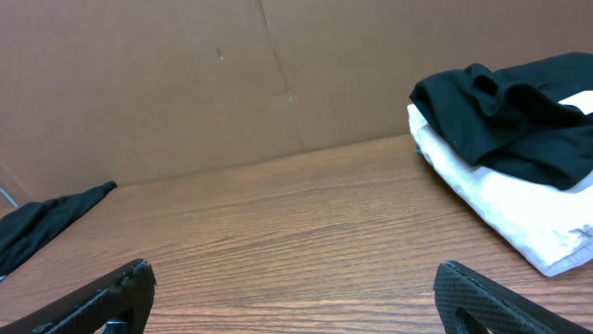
From the jaws, how far left or right is the white garment located at 540,216 in meters?
Answer:
Right: 0.223 metres
What is the remaining forward travel for the fingers to reach the black fabric located at 493,111 in meters?
Answer:
0.232 metres
In the direction the gripper is pointing, how far off is the white garment located at 540,216 in meters?
Answer:
0.157 metres
Figure out whether the black fabric located at 493,111 lies left or right of the hand.
Answer:
Right
